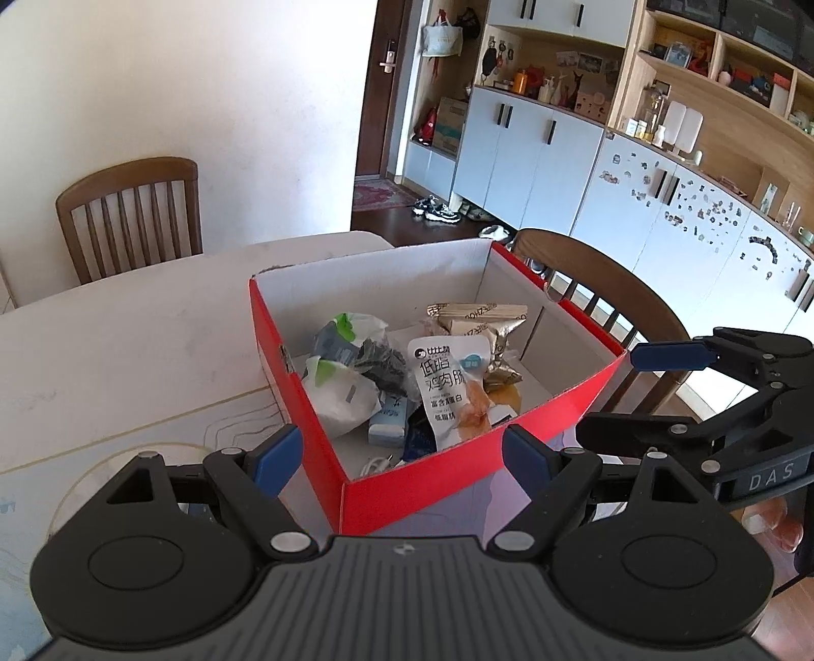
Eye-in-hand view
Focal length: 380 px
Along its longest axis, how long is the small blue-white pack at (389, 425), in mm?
45 mm
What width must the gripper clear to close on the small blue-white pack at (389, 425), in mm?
29 mm
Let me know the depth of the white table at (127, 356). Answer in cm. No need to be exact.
35 cm
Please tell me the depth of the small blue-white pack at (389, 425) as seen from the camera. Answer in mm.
307 mm
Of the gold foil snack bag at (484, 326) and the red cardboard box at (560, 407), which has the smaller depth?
the red cardboard box
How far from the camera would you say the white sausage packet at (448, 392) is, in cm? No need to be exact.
30 cm
